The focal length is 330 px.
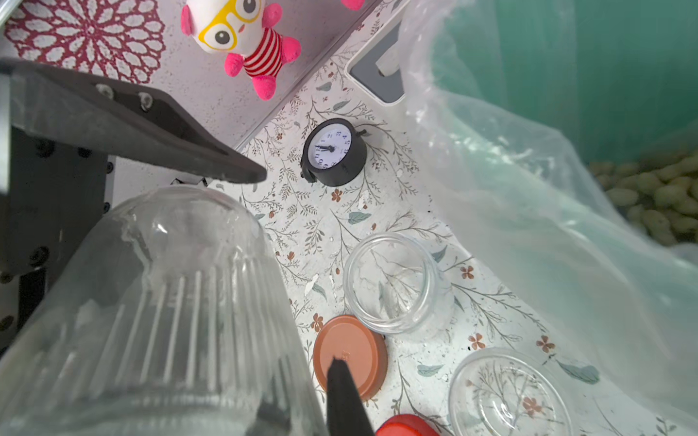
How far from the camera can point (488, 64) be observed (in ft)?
0.55

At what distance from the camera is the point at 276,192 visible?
52.9 cm

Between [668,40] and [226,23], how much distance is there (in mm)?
460

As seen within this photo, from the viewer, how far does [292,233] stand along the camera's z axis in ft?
1.59

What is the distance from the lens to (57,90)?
9.0cm

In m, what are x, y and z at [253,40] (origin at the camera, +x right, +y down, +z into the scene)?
(-0.150, -0.259, 0.477)

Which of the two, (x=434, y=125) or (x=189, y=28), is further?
(x=189, y=28)

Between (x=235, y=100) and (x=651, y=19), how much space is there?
1.959ft

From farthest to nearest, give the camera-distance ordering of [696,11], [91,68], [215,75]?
[215,75]
[91,68]
[696,11]

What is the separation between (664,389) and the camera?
0.14 m

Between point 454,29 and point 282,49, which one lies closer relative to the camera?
point 454,29

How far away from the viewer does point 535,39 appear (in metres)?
0.18

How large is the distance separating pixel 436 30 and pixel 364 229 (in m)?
0.30

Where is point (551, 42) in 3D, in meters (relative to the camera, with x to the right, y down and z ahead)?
(0.113, -0.094, 0.194)

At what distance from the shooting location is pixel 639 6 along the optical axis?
22.0cm

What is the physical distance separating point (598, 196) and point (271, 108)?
60.7cm

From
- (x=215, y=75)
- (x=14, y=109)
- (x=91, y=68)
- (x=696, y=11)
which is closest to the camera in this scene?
(x=14, y=109)

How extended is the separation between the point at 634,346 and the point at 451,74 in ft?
0.37

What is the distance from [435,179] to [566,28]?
13.0 centimetres

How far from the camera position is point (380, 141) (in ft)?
1.55

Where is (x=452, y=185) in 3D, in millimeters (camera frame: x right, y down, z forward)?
(40, -13, 136)

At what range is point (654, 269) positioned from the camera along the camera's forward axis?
9.3 cm

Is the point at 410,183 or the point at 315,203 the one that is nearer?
the point at 410,183
